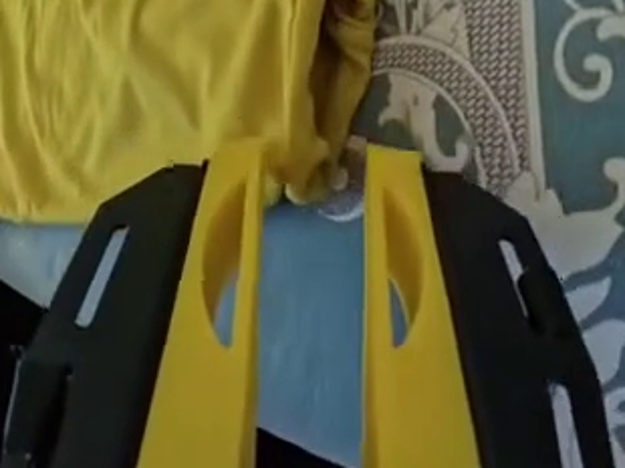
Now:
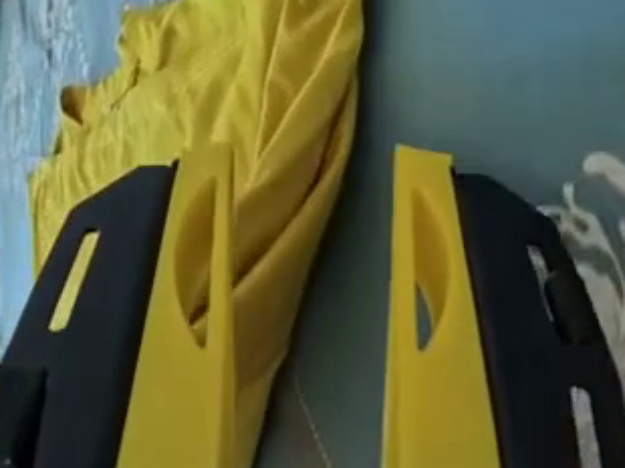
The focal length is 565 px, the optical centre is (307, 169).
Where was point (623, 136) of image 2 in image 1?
out of view
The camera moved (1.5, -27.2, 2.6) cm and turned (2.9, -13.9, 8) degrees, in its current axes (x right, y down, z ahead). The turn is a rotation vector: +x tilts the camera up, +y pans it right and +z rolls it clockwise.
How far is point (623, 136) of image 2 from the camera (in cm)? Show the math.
Match in image 1: out of view, so can't triangulate
Depth ≈ 15.2 cm
